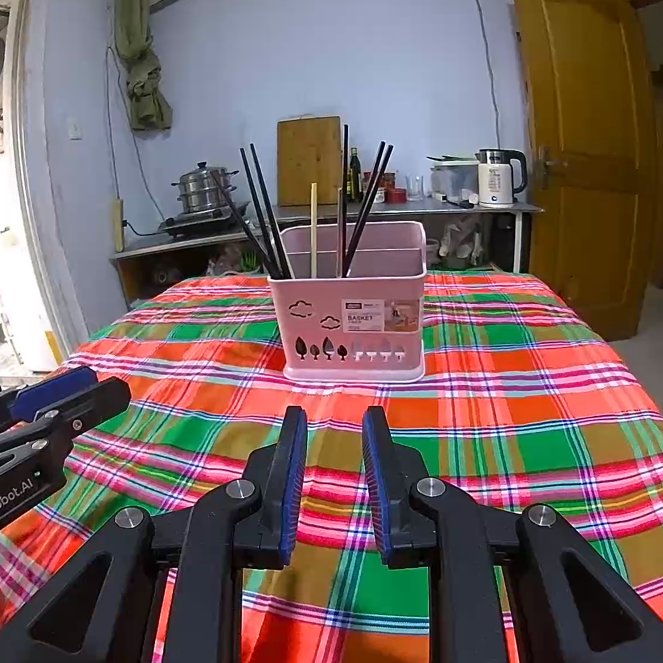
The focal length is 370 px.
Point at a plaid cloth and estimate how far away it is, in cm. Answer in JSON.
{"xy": [527, 409], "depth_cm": 28.0}
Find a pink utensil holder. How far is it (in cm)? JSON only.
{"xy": [355, 328], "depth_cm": 34.0}
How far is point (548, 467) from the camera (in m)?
0.219
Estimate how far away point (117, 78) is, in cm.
120.4
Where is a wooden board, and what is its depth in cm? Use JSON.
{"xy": [309, 143], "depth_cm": 158.5}
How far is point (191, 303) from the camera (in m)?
0.600
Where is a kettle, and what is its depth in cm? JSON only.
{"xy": [497, 191], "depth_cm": 124.7}
